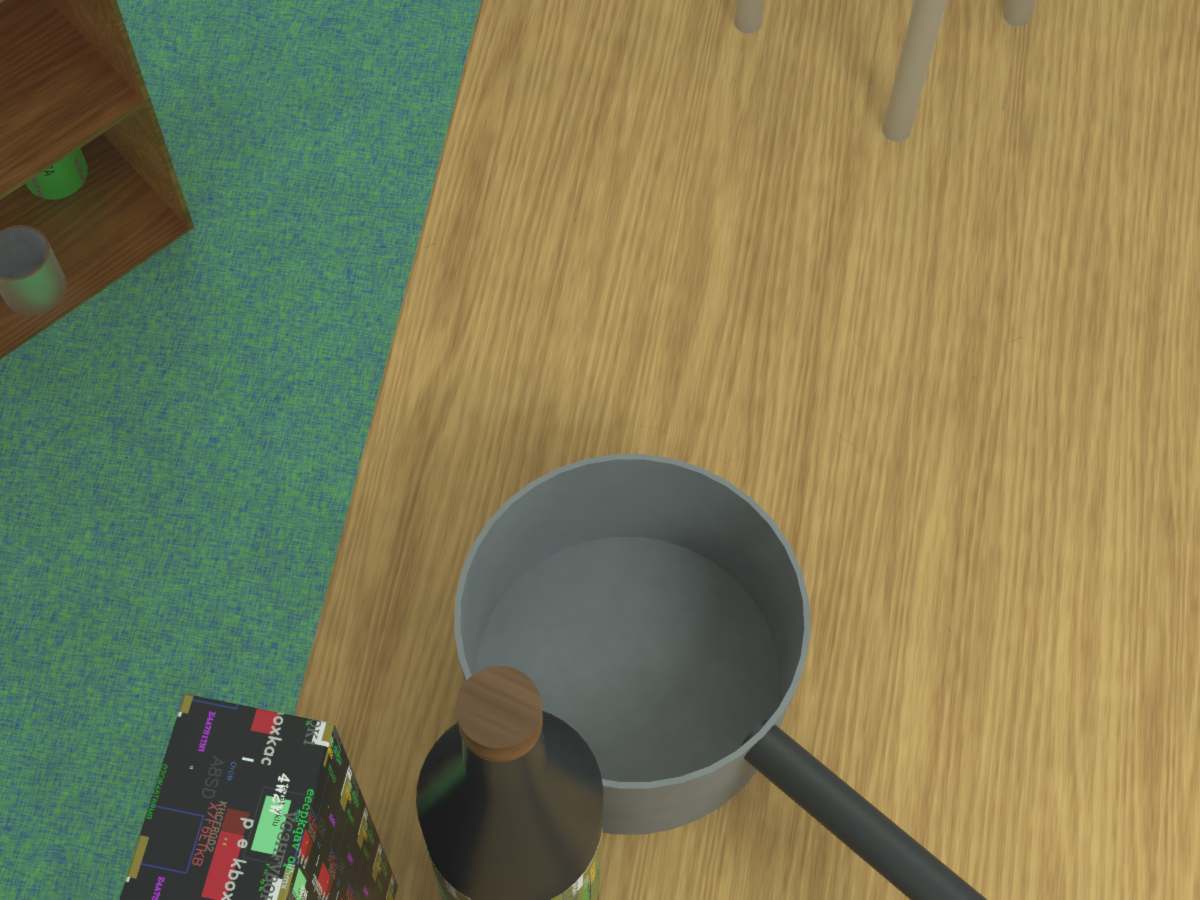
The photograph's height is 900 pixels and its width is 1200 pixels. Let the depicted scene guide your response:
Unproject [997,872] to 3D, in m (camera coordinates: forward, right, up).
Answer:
(0.922, 0.199, -0.211)

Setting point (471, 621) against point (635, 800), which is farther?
point (471, 621)

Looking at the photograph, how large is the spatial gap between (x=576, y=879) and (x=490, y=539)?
0.200m

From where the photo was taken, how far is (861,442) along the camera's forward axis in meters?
1.026

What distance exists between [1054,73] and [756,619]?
16.21 inches

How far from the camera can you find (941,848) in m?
0.927

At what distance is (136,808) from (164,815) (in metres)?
1.256

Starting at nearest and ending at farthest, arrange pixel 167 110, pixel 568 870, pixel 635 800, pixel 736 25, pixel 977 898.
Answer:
pixel 568 870 → pixel 977 898 → pixel 635 800 → pixel 736 25 → pixel 167 110

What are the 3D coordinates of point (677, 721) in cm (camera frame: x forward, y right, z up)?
(95.1, 4.0, -14.0)

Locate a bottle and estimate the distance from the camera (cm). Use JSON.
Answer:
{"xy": [511, 798], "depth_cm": 69.3}

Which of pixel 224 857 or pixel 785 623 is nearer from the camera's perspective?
pixel 224 857

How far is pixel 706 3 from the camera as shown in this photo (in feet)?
3.805

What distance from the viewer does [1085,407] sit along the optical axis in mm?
1037

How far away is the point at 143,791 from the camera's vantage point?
1.864m

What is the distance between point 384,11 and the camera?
2.299 m

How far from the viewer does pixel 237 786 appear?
666 millimetres

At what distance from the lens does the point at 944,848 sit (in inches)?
36.51

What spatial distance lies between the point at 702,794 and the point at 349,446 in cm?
121.1
